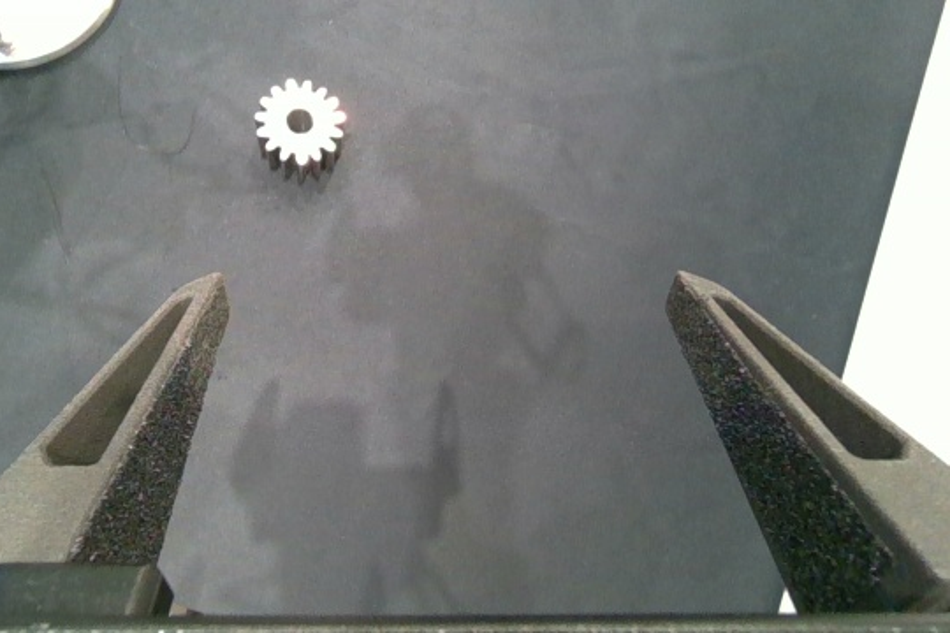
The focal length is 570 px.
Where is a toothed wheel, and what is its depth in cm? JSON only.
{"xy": [299, 120], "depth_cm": 33.2}
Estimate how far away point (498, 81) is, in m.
0.372
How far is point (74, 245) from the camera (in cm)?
32.6
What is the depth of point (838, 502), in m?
0.075
